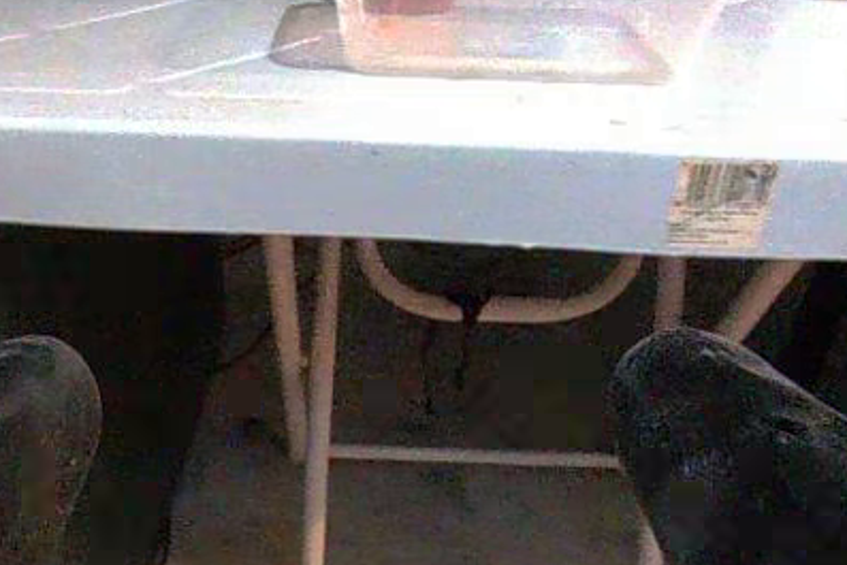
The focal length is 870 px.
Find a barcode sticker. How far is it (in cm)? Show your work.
Pixel: (724, 197)
Edge pixels: (673, 202), (769, 206)
Size in pixels = √((769 - 673)² + (206 - 202)²) = 96 px
Actual size ≈ 3.1 cm
Depth = focal length · actual size / size in pixels = 870 · 3.1 / 96 = 28.1 cm
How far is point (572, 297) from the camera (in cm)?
79.1
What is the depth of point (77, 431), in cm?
9.6
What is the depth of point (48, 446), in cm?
8.7
